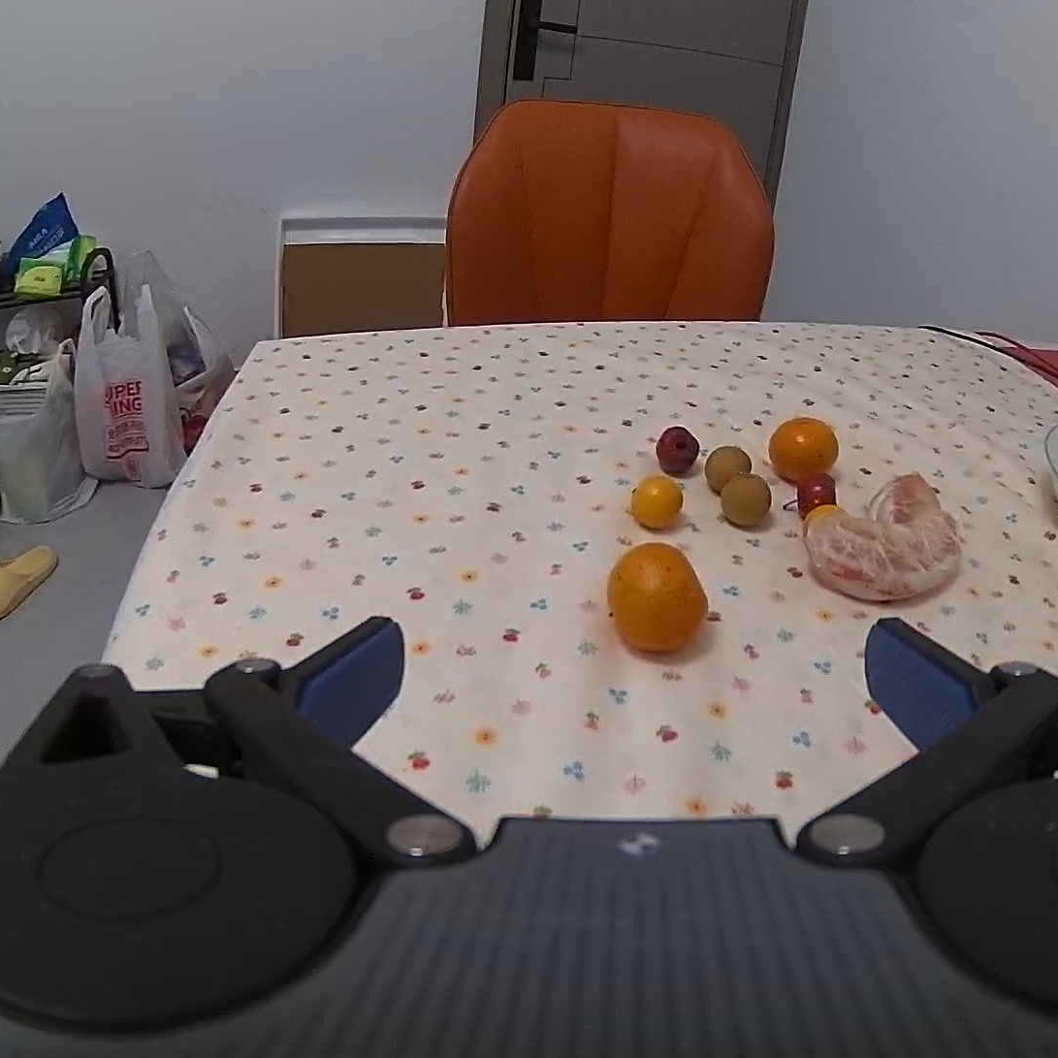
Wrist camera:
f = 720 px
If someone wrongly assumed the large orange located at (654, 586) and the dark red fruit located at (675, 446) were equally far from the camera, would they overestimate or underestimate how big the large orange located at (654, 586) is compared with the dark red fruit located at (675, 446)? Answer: overestimate
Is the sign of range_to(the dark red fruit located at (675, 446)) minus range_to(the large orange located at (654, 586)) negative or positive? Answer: positive
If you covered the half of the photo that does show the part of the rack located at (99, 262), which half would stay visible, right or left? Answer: right
